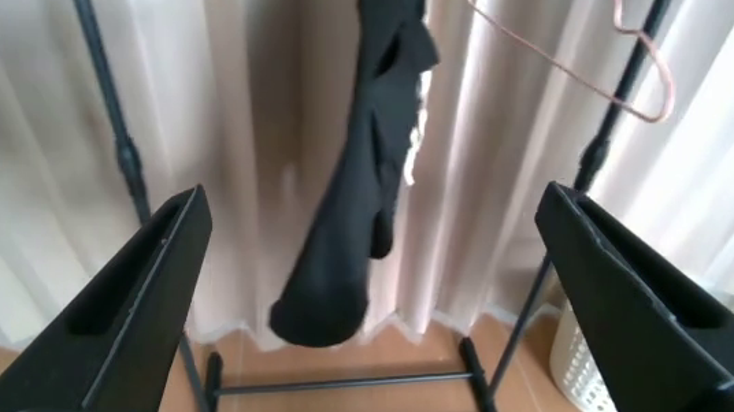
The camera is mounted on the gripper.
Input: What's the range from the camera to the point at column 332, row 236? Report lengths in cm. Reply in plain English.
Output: From the viewpoint of this photo, the point at column 332, row 236 is 48.8 cm away.
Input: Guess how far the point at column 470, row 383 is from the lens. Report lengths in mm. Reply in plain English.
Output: The camera sees the point at column 470, row 383 at a depth of 1319 mm.
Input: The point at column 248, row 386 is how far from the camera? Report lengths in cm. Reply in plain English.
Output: The camera sees the point at column 248, row 386 at a depth of 125.4 cm.
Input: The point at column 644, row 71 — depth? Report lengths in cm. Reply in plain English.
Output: The camera sees the point at column 644, row 71 at a depth of 97.1 cm.
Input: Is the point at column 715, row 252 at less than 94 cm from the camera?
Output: Nope.
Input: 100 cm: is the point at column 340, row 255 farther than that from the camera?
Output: Nope.
